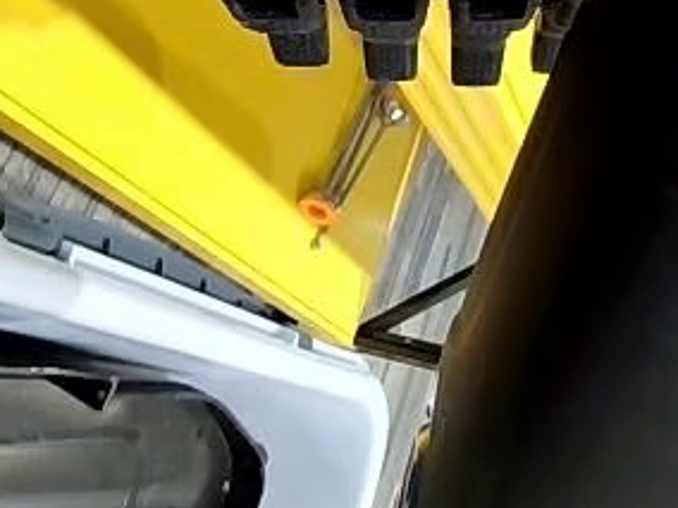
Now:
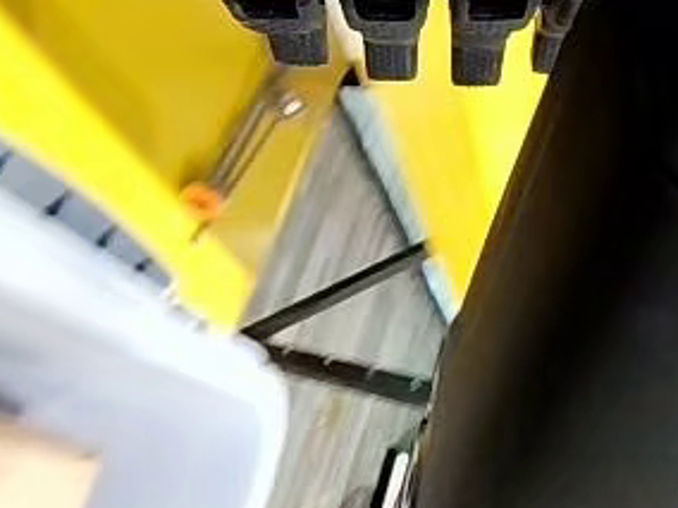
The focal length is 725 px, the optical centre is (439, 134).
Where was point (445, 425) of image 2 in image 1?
on the gripper
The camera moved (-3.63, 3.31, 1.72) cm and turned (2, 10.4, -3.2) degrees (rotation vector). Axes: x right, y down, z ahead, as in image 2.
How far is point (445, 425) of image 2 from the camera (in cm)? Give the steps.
Match in image 1: it moves with the camera, so can't triangulate
Estimated depth: about 8.3 cm
